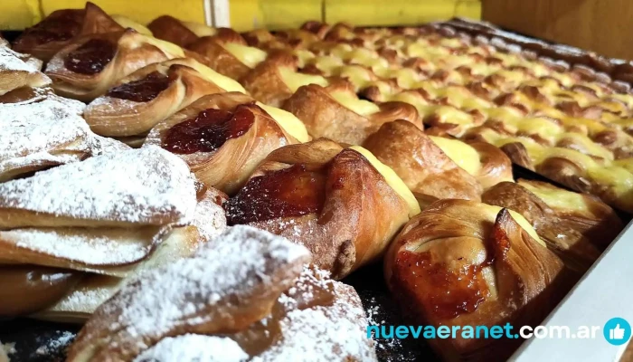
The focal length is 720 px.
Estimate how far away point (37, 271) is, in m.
0.24
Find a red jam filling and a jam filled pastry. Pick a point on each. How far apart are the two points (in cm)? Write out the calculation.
Red jam filling: at (278, 195), depth: about 30.1 cm
Jam filled pastry: at (326, 202), depth: about 29.4 cm
Offset in the image plane: about 2.1 cm
Depth offset = 30.1 - 29.4 = 0.7 cm
Total distance = sqrt(offset in the image plane^2 + depth offset^2) = sqrt(2.1^2 + 0.7^2) = 2.2 cm
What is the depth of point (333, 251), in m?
0.29
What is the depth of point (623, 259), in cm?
29.1
